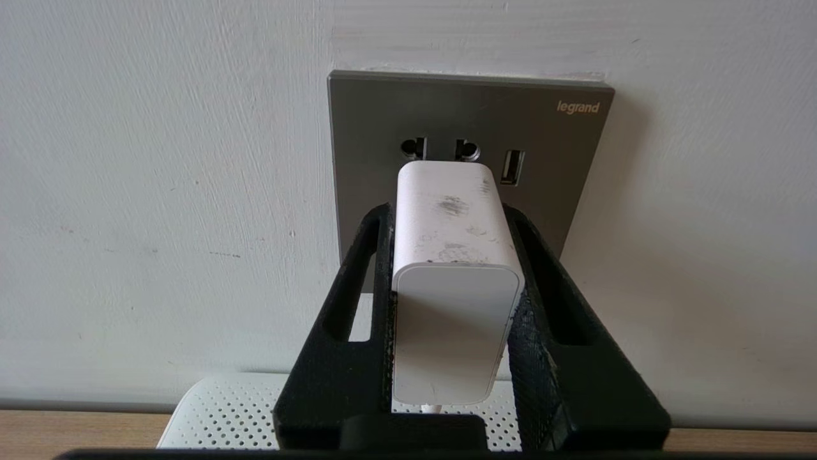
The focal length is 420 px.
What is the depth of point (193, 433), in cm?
19.0
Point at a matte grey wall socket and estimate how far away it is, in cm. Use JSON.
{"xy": [520, 125], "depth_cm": 12.5}
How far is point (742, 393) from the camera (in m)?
0.223
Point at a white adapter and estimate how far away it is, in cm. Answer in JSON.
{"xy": [457, 282], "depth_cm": 9.2}
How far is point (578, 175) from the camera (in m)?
0.134
